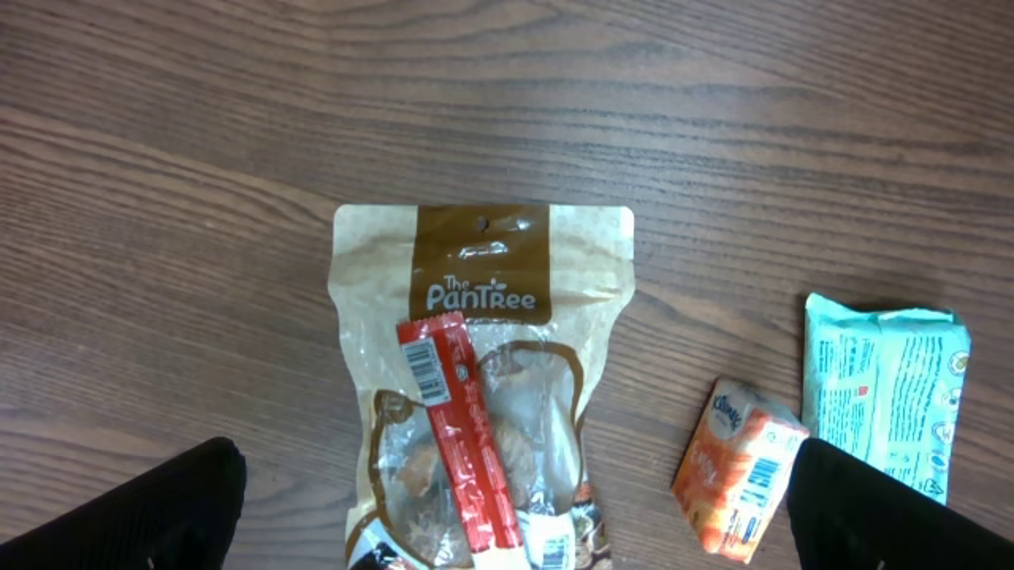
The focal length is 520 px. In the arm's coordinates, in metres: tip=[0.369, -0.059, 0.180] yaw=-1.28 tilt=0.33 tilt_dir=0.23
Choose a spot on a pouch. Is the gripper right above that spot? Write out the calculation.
Pouch: pixel (484, 269)
Spot straight below the gripper: (500, 312)
Offset right in the picture ~ -0.009 m
Offset up in the picture ~ 0.020 m
Picture right, in the arm's axes = (cos(yaw), sin(yaw)) = (cos(-1.28), sin(-1.28)) = (0.287, -0.958)
Picture up, in the arm's axes = (-sin(yaw), cos(yaw)) = (0.958, 0.287)
Move = offset right * picture right + offset up * picture up = -0.009 * (0.287, -0.958) + 0.020 * (0.958, 0.287) = (0.017, 0.014) m
New position = tip + move = (0.369, -0.059) + (0.017, 0.014) = (0.386, -0.045) m
Length of the move = sqrt(0.017**2 + 0.014**2) = 0.022 m
Lined up (within 0.02 m)? 0.022 >= 0.02, so no
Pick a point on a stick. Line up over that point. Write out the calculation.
Stick: pixel (460, 428)
Spot straight below the gripper: (500, 312)
Offset right in the picture ~ -0.019 m
Offset up in the picture ~ -0.057 m
Picture right, in the arm's axes = (cos(yaw), sin(yaw)) = (cos(-1.28), sin(-1.28)) = (0.287, -0.958)
Picture up, in the arm's axes = (-sin(yaw), cos(yaw)) = (0.958, 0.287)
Move = offset right * picture right + offset up * picture up = -0.019 * (0.287, -0.958) + (-0.057) * (0.958, 0.287) = (-0.060, 0.002) m
New position = tip + move = (0.369, -0.059) + (-0.060, 0.002) = (0.309, -0.057) m
Length of the move = sqrt((-0.060)**2 + 0.002**2) = 0.060 m
Lined up already (within 0.02 m)? 0.060 >= 0.02, so no
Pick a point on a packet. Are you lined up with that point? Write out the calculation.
Packet: pixel (880, 396)
Spot straight below the gripper: (500, 312)
Offset right in the picture ~ 0.197 m
Offset up in the picture ~ -0.044 m
Picture right, in the arm's axes = (cos(yaw), sin(yaw)) = (cos(-1.28), sin(-1.28)) = (0.287, -0.958)
Picture up, in the arm's axes = (-sin(yaw), cos(yaw)) = (0.958, 0.287)
Move = offset right * picture right + offset up * picture up = 0.197 * (0.287, -0.958) + (-0.044) * (0.958, 0.287) = (0.014, -0.201) m
New position = tip + move = (0.369, -0.059) + (0.014, -0.201) = (0.383, -0.260) m
Length of the move = sqrt(0.014**2 + (-0.201)**2) = 0.201 m
Lined up (within 0.02 m)? 0.201 >= 0.02, so no
